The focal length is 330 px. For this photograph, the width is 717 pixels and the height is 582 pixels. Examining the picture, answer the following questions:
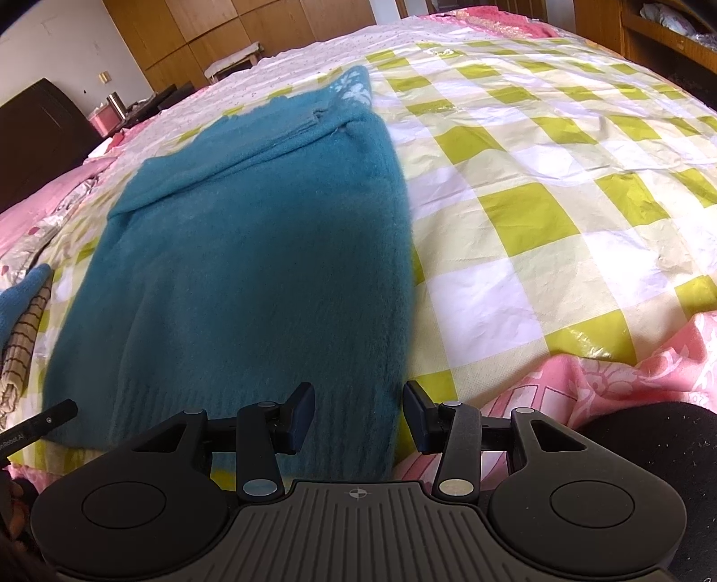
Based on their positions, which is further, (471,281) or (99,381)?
(99,381)

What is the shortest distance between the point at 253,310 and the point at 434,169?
0.608 feet

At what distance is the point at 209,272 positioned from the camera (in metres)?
0.257

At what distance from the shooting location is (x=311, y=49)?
0.898 metres

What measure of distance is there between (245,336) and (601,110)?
17.95 inches

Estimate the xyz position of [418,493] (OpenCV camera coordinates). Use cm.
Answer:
(1.1, 3.5, 5.6)

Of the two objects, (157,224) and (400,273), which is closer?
(400,273)

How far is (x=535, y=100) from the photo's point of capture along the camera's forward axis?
0.997ft

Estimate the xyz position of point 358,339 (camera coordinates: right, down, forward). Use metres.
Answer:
(0.000, 0.016, 0.187)

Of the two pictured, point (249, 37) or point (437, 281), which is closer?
point (437, 281)

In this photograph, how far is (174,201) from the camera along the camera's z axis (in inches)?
14.21

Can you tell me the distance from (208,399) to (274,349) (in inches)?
2.15

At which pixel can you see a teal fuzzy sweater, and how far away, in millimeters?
[251,250], 257 millimeters

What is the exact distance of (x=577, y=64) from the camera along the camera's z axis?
0.368m

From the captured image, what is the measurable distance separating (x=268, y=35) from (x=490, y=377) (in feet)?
8.066

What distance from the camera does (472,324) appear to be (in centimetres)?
18.1

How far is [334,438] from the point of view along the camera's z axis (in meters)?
0.163

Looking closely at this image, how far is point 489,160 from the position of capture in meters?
0.246

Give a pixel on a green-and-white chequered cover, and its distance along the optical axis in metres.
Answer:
(537, 201), 0.207 metres
